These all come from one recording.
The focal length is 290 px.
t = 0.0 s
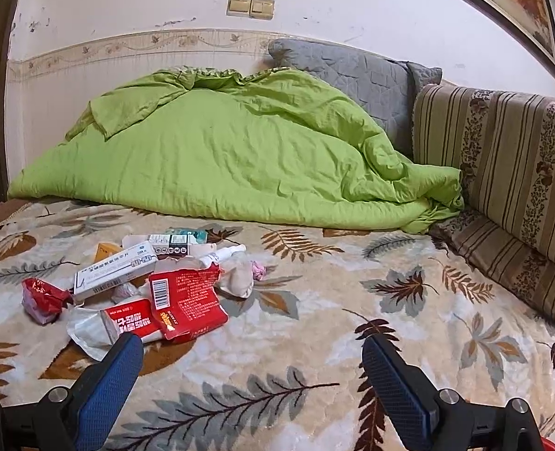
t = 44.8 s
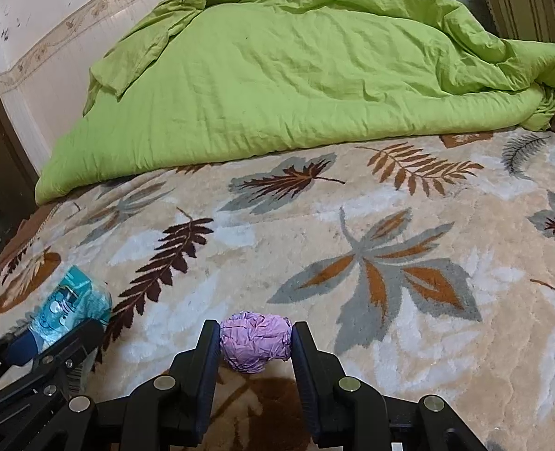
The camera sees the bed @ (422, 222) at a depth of 24.6 cm.
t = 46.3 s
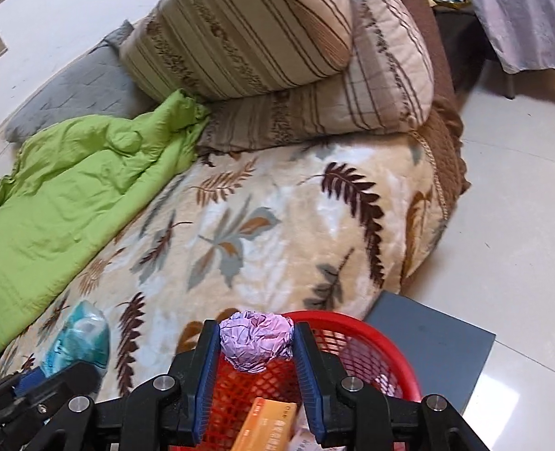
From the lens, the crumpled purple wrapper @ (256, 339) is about 10.7 cm away.
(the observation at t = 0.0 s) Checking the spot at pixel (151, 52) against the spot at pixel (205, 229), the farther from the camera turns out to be the spot at pixel (151, 52).
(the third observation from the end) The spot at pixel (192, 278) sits 29.7 cm from the camera.
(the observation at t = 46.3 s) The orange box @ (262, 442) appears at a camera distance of 21.8 cm.
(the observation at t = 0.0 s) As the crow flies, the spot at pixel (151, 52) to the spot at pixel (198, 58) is 18.3 cm.
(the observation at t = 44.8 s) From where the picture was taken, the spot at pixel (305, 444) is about 11.7 cm away.
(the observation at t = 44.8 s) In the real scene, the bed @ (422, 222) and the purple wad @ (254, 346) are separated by 20.9 cm, point to point.
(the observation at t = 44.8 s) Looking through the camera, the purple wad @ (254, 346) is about 10.6 cm away.
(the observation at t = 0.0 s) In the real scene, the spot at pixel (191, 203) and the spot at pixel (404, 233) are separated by 54.4 cm, point to point.
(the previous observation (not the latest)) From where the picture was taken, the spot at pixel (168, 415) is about 6.3 cm away.
